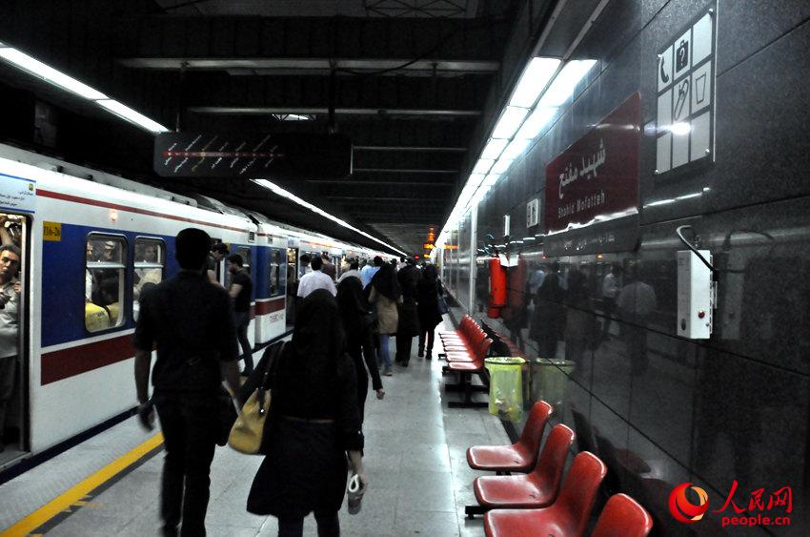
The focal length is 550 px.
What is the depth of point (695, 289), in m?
1.929
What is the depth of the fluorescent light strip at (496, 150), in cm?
579.7
